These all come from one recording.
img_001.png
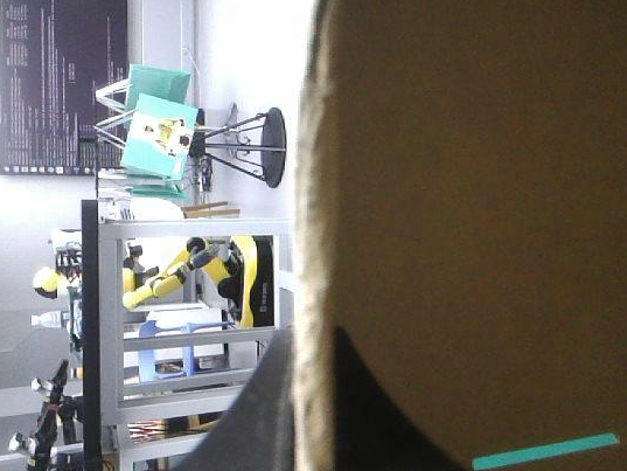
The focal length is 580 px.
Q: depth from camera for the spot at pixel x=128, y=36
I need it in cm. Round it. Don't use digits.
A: four hundred ninety-three centimetres
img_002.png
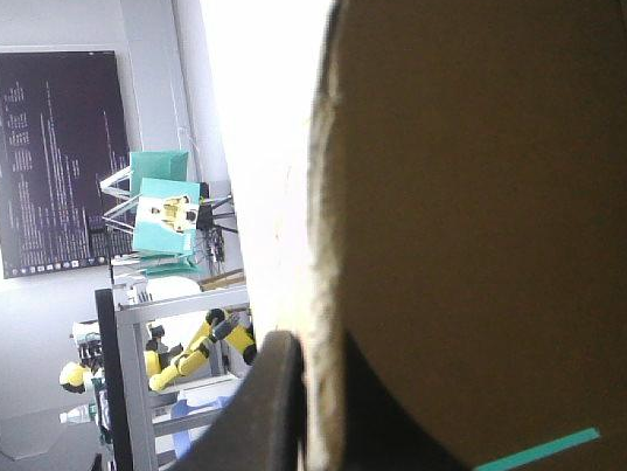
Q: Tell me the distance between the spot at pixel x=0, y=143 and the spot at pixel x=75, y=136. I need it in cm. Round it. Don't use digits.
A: fifty-eight centimetres
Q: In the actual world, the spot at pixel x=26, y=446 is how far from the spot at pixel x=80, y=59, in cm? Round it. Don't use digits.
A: three hundred twenty-four centimetres
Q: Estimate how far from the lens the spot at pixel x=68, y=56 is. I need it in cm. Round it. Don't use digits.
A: four hundred eighty-eight centimetres
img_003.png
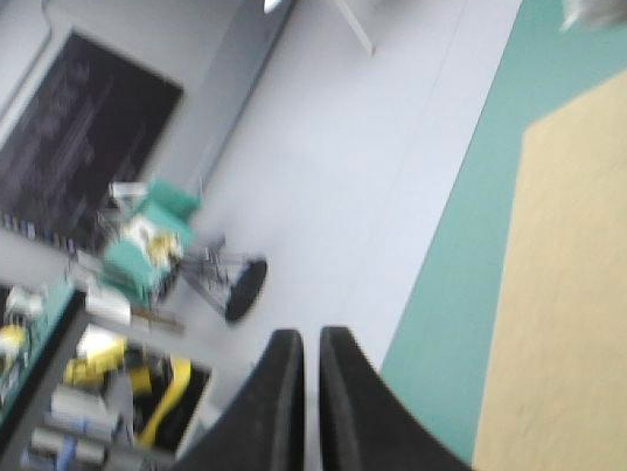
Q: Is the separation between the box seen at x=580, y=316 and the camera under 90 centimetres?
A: yep
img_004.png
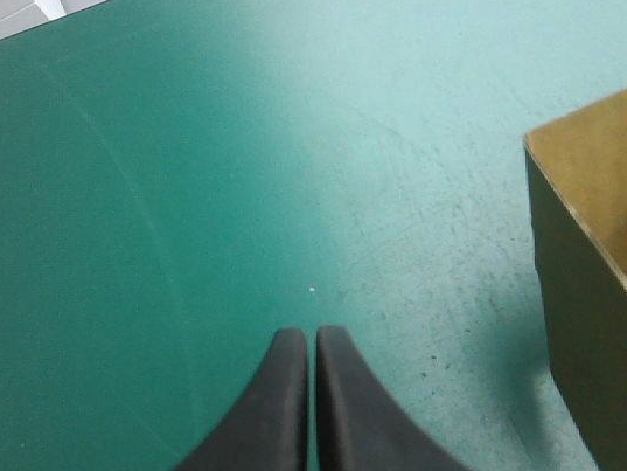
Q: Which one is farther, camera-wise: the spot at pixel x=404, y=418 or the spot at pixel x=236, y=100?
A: the spot at pixel x=236, y=100
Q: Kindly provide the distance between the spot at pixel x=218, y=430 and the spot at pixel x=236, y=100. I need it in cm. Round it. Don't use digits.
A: forty-three centimetres
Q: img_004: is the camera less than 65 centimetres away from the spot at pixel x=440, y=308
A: yep
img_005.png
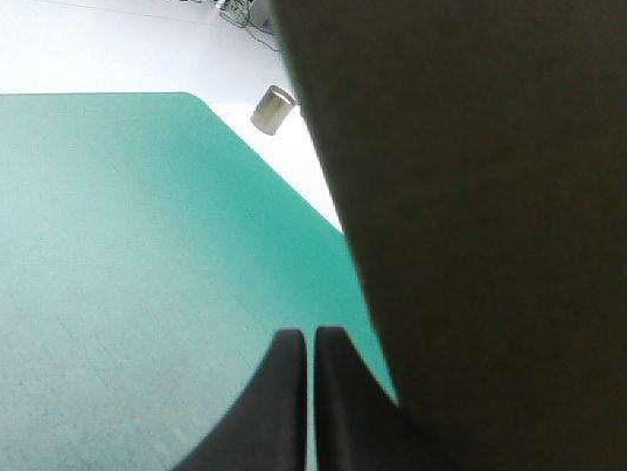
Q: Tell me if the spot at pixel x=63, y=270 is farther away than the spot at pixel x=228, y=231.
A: nope
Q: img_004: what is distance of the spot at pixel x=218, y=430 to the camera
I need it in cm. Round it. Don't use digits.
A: eight centimetres
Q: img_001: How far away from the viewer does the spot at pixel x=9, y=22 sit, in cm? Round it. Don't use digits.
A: four hundred seventy centimetres
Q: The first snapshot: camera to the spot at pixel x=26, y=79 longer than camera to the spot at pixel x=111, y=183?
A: yep
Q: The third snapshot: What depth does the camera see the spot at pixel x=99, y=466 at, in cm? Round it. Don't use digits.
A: three hundred seventy-three centimetres
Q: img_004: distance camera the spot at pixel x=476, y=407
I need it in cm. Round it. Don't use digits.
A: thirty-eight centimetres
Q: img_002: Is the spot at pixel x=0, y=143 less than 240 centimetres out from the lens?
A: nope
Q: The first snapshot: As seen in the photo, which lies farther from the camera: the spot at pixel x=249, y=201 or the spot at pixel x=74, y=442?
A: the spot at pixel x=249, y=201
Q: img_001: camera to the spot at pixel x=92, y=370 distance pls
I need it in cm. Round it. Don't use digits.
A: one hundred sixty-nine centimetres
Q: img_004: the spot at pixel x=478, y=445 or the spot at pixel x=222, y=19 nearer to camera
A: the spot at pixel x=478, y=445
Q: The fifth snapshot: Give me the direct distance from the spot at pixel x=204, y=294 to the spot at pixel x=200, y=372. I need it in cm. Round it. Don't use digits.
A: nine centimetres
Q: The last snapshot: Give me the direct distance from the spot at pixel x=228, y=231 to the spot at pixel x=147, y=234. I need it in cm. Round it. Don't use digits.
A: ten centimetres
